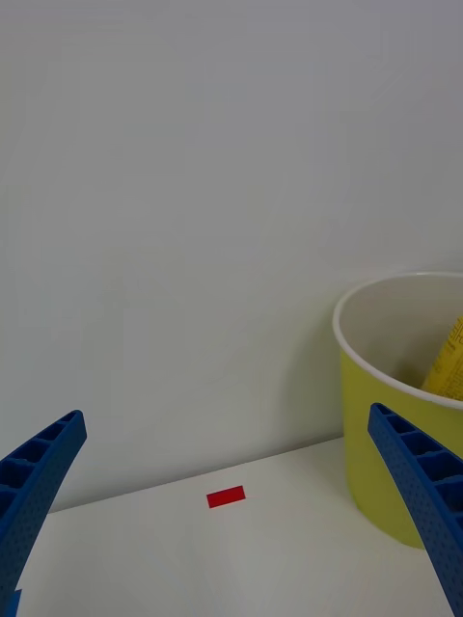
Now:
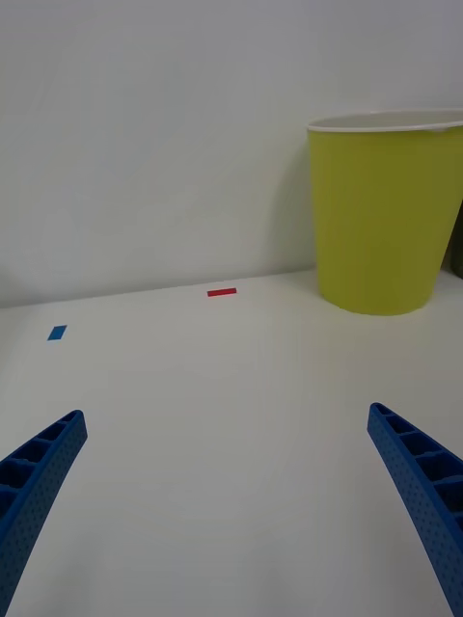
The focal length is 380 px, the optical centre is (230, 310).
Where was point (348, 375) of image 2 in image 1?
out of view
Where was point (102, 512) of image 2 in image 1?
out of view
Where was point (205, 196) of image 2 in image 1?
[199, 385]
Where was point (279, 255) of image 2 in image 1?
[292, 429]
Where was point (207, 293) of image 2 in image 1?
[207, 498]
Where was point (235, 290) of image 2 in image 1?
[242, 492]
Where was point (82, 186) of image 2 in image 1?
[30, 396]
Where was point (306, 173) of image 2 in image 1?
[326, 344]
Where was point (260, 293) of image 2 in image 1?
[277, 496]
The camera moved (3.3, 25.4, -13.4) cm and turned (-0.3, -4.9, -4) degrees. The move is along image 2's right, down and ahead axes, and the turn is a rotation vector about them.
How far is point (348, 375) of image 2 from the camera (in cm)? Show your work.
Match in image 1: out of view, so can't triangulate
Estimated depth ~ 40.2 cm
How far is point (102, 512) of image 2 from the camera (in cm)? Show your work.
Match in image 1: out of view, so can't triangulate
Estimated depth ~ 29.0 cm
